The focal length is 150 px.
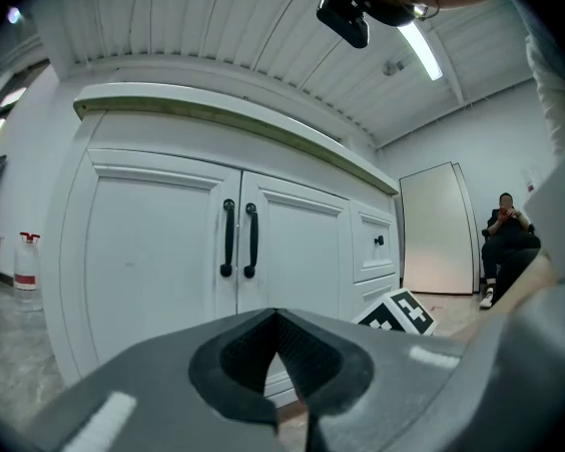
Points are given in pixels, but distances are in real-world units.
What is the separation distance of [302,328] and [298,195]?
266 mm

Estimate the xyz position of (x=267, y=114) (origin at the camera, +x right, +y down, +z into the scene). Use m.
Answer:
(-0.027, -0.231, 0.274)

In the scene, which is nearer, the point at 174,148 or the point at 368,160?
the point at 174,148

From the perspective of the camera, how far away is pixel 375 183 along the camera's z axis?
496mm

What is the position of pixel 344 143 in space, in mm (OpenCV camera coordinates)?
(1112, -1476, 2459)

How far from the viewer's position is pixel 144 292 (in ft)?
0.506

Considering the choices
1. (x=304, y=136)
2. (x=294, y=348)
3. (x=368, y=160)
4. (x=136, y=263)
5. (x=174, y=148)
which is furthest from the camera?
(x=368, y=160)

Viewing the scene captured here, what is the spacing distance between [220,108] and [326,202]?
11.61 inches

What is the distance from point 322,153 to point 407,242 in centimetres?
235.5

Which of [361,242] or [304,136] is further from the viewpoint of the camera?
[361,242]

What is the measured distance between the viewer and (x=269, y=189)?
283mm

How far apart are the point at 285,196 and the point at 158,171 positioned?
0.745ft

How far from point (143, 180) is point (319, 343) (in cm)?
29.1

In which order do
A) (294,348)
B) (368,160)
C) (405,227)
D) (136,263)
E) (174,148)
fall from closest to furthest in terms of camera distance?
(294,348) < (136,263) < (174,148) < (405,227) < (368,160)

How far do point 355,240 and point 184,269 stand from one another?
39.3 centimetres

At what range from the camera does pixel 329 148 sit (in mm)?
350

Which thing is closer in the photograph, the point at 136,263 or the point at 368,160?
the point at 136,263

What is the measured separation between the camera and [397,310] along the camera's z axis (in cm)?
11.9

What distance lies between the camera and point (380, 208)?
507mm

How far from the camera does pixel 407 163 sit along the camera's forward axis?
2252 mm

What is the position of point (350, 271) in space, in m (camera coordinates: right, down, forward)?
(0.172, 0.113, 0.358)

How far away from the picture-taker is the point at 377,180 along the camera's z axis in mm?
482

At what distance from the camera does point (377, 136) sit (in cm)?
267.1
